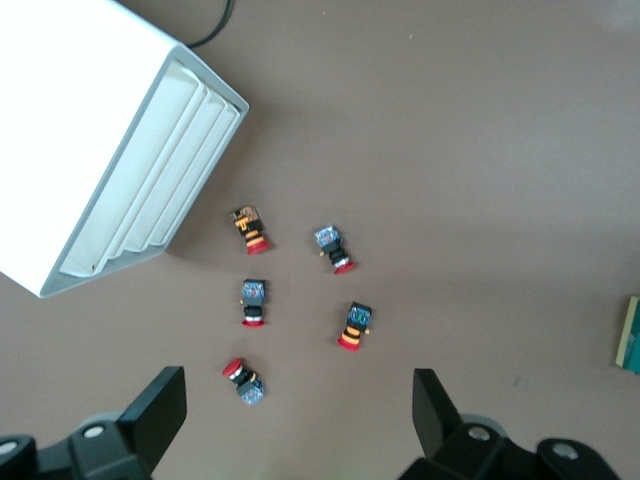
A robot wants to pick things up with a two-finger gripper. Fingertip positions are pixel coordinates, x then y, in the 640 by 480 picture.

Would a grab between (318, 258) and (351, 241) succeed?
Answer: Yes

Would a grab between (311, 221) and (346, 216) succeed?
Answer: No

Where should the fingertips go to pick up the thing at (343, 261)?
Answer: [[319, 255], [348, 241]]

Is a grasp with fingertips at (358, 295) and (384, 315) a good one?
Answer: No

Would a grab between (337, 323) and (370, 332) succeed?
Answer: Yes

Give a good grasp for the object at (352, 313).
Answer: [[339, 318], [370, 329]]

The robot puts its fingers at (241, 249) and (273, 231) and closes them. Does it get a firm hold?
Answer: Yes

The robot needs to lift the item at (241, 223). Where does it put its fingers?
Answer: [[238, 235], [267, 221]]

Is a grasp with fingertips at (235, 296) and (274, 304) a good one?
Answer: Yes

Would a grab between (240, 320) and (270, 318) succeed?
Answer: Yes

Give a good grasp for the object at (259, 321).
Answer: [[240, 300], [271, 302]]

